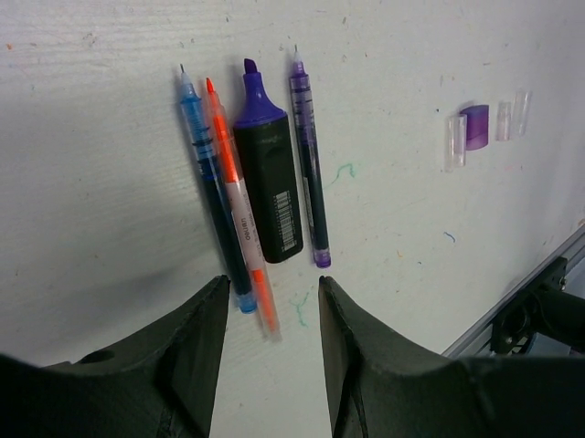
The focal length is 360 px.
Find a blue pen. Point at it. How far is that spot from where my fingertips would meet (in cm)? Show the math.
Where the fingertips would meet: pixel (278, 280), depth ≈ 14.8 cm
Blue pen: pixel (202, 140), depth ≈ 15.2 cm
Forward = object depth − fingertip depth = 15.2 − 14.8 = 0.4 cm
Right of the fingertips ≈ -3.3 cm
Down from the fingertips ≈ -5.9 cm
Distance = √(forward² + right² + down²) = √(0.4² + (-3.3)² + (-5.9)²) = 6.8 cm
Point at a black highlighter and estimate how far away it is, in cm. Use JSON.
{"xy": [260, 128], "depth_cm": 15.8}
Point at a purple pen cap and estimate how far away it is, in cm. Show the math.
Location: (478, 113)
Edge pixels: (474, 106), (474, 150)
Size in pixels = 150 − 106 = 44 px
Actual size ≈ 3.4 cm
Depth = focal length × actual size / size in pixels = 360 × 3.4 / 44 = 27.8 cm
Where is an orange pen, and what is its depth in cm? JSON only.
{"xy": [236, 191], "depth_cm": 16.6}
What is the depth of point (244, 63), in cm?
16.2
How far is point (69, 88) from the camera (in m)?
0.13
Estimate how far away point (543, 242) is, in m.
0.48
